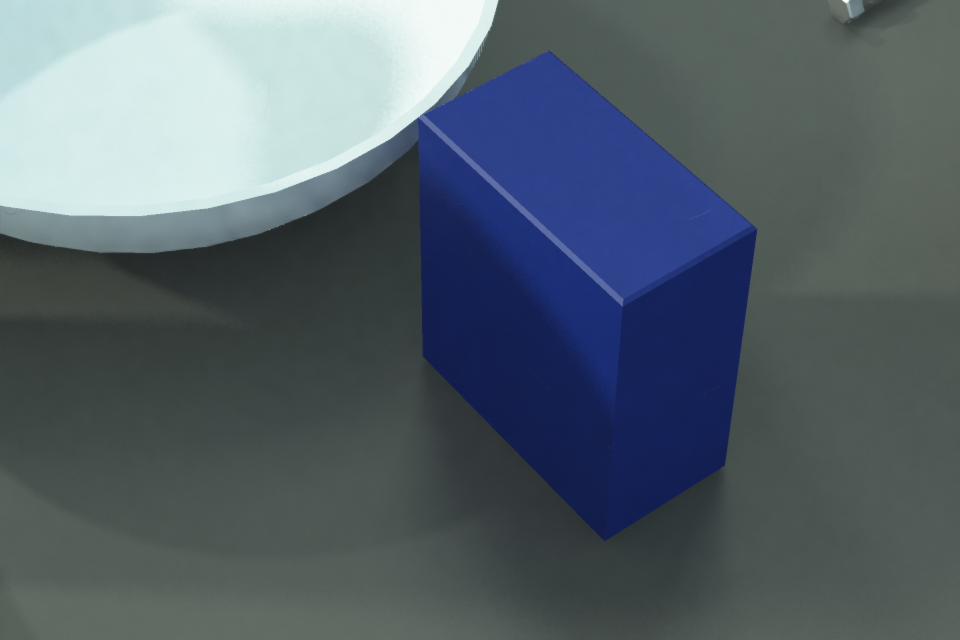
* **camera distance the spot at column 838, row 333 minus the box at column 581, row 290:** 0.082 meters
* **camera distance the spot at column 575, row 54 minus the spot at column 505, row 131:** 0.124 meters
* **camera distance the spot at column 472, row 54 minus the spot at column 667, row 317:** 0.075 meters
* **camera distance the spot at column 252, row 98 minus the spot at column 105, row 234:** 0.075 meters
* **distance from the spot at column 575, row 54 to the box at column 581, row 290:** 0.156 meters
